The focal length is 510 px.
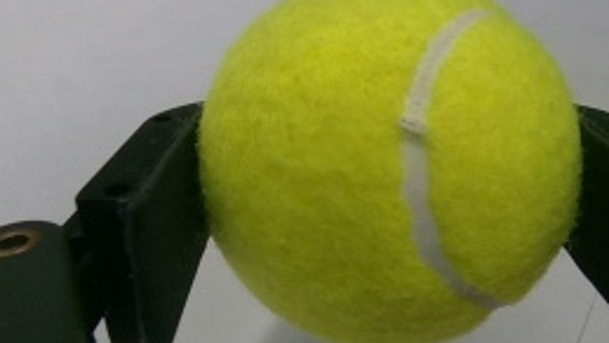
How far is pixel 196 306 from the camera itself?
0.17 m

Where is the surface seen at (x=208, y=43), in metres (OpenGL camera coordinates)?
(-0.043, 0.058, -0.236)

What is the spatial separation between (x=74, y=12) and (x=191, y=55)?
0.06m

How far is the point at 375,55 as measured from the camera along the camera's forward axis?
0.07m

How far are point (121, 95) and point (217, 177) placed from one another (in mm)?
143

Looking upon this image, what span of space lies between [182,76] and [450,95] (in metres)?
0.17

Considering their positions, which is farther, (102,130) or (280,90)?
(102,130)

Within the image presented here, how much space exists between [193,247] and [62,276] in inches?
1.25

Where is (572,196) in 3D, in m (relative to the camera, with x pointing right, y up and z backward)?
(0.047, -0.004, -0.085)

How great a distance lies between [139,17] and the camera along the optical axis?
244 mm

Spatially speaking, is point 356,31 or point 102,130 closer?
point 356,31

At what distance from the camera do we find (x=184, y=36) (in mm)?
238

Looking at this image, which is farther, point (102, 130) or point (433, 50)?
point (102, 130)

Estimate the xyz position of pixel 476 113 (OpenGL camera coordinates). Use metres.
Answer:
(0.025, 0.008, -0.073)

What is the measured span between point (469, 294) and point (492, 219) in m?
0.01

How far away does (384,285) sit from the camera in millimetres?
80

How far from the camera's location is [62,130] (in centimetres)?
20.4

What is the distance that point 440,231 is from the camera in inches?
2.99

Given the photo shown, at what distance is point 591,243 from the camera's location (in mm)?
91

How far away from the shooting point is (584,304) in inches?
6.84

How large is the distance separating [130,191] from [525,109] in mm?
61
